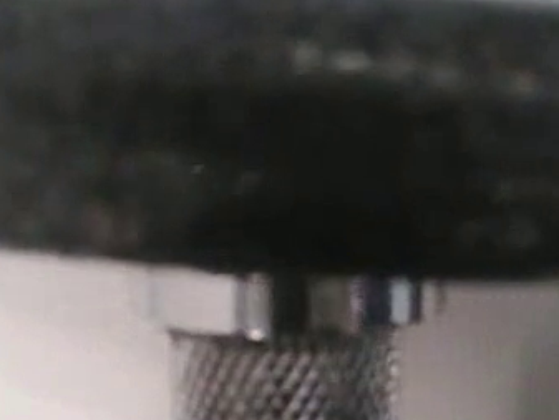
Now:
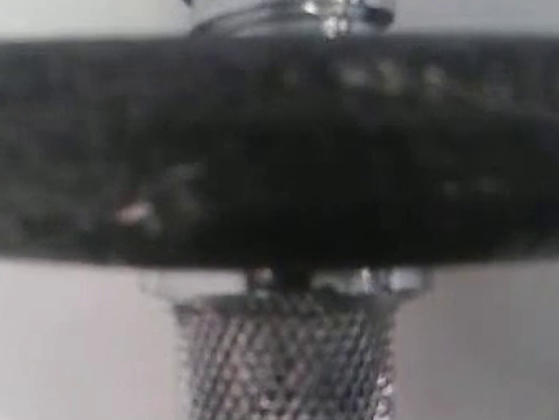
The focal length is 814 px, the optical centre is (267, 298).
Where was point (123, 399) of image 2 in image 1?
out of view
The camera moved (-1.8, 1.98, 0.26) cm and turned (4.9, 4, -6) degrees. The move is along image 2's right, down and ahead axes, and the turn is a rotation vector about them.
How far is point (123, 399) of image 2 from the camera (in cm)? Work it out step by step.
Match in image 1: out of view, so can't triangulate
Depth ≈ 15.4 cm
